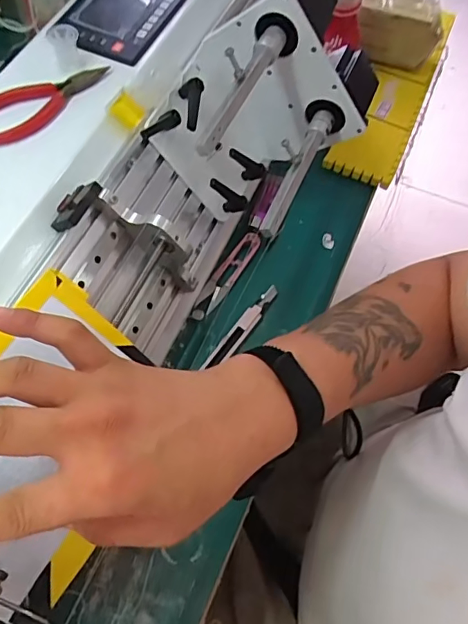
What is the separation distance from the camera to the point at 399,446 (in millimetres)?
397

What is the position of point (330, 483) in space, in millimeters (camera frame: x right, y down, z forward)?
(105, 188, 559)

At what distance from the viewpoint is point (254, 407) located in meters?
0.299

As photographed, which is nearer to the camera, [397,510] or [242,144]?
[397,510]

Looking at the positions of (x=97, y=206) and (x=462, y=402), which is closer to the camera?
(x=462, y=402)

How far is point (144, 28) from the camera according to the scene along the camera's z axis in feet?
1.601

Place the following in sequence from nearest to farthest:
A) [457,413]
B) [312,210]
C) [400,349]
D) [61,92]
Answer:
[457,413] → [400,349] → [61,92] → [312,210]

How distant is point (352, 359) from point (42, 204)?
0.267m

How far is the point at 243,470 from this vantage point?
28.9cm

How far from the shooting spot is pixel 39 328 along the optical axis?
10.63 inches

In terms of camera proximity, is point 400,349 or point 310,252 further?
point 310,252

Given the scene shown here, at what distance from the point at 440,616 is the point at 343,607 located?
126mm

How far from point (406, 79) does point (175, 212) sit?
1.337ft

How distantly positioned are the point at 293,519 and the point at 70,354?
14.95 inches

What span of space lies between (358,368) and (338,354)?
0.020 metres

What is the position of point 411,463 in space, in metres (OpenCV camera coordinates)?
(0.125, 0.107, 0.363)

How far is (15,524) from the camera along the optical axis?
23.4 centimetres

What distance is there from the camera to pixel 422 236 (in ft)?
5.407

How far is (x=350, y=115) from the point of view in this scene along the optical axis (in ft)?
1.522

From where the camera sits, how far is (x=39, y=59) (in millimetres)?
447

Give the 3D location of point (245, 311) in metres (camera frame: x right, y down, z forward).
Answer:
(0.011, 0.000, 0.504)

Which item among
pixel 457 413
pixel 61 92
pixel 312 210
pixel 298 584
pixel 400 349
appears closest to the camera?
pixel 457 413

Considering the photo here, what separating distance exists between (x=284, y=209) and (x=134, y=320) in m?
0.152
